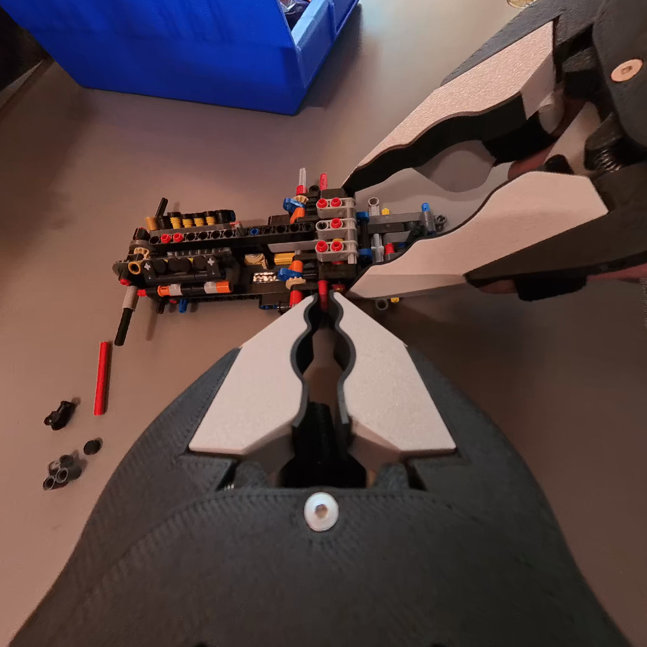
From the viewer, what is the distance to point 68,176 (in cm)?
25.2

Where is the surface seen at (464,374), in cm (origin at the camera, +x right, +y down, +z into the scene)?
(7.8, 2.8, 15.1)

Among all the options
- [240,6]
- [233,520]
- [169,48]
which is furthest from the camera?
[169,48]

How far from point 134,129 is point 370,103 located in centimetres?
22.6

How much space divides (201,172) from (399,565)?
279mm

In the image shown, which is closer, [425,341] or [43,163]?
[425,341]

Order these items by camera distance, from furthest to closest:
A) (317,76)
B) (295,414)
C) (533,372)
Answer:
(317,76)
(533,372)
(295,414)

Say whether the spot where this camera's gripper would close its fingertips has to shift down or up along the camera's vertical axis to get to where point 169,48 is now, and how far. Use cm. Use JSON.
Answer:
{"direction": "up", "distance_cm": 20.8}

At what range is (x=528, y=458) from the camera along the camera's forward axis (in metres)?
0.13

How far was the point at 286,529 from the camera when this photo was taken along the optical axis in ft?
0.15

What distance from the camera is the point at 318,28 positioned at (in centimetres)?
20.2

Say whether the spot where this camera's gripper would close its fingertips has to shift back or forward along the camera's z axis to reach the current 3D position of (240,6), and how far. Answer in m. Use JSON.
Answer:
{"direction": "forward", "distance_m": 0.023}

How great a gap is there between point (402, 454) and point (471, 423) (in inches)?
0.83

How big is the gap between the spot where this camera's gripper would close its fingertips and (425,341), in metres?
0.07

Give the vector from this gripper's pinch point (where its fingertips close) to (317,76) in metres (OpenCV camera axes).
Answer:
(-0.006, -0.218, 0.104)

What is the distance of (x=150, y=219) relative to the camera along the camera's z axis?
0.17 meters

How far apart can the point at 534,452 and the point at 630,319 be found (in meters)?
0.09

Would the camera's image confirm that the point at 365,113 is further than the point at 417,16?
No

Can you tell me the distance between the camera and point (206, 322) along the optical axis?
0.18 metres

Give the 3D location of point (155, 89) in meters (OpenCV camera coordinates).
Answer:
(-0.165, -0.230, 0.266)

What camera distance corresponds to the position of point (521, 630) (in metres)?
0.04

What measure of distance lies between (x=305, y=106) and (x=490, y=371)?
263 mm

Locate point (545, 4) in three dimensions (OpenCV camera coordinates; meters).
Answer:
(0.081, -0.116, 0.099)

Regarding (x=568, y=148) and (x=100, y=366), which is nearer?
(x=568, y=148)

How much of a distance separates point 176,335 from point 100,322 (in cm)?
6.1

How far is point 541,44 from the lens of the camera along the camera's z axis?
0.319 feet

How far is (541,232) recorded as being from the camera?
8.8cm
